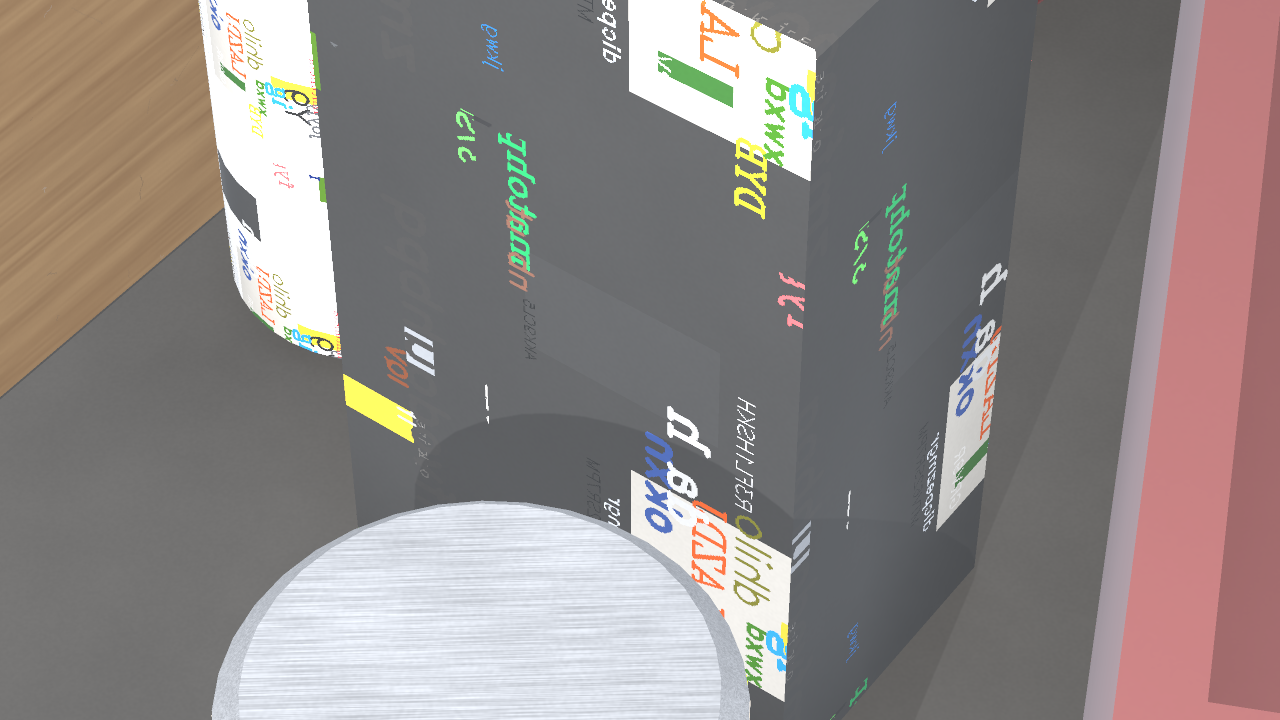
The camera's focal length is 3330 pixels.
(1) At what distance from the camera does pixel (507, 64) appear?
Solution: 49.8 centimetres
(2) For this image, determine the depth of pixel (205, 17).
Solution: 60.0 centimetres
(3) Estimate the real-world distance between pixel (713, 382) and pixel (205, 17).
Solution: 14.0 centimetres
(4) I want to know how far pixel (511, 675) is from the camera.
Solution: 45.6 centimetres
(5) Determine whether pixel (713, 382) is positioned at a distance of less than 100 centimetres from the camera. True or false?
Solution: True
